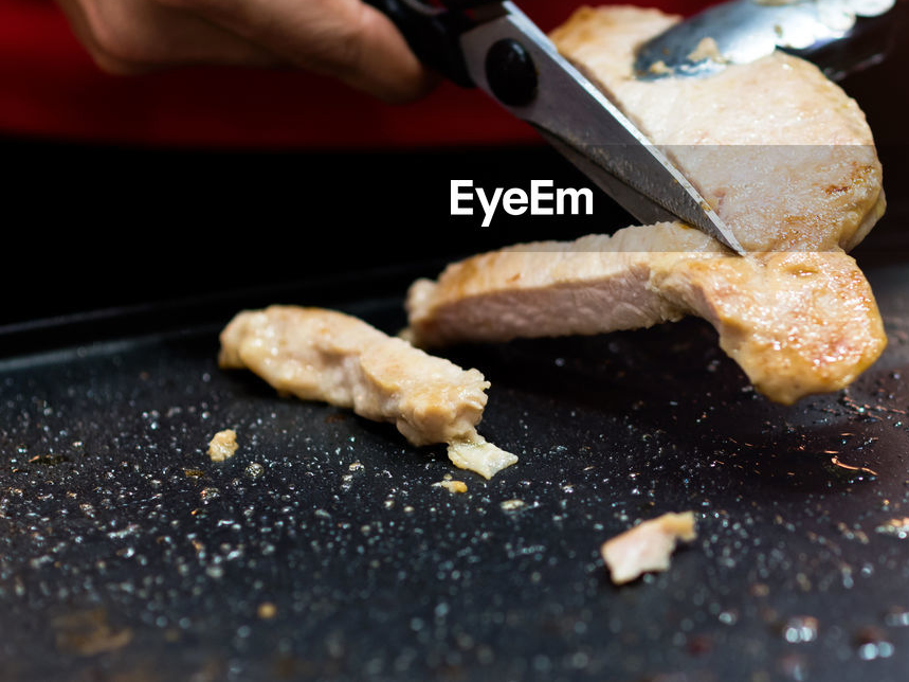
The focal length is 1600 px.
Input: How wide is the food crumb on griddle at 647,546, so I know how far to open the claw, in mm? Just the number.
Output: 11
Input: What's the actual width across the small meat scrap at 365,376, in mm? Just the number.
Output: 20
Input: Length of the sliced meat at 667,285 (longest side), in mm? Just the number.
Output: 111
Input: which is larger the small meat scrap at 365,376 or the food crumb on griddle at 647,546
Output: small meat scrap
Input: What would the metal scissor blade at 592,128 measure tip to tip, in mm? Just the number.
Output: 88
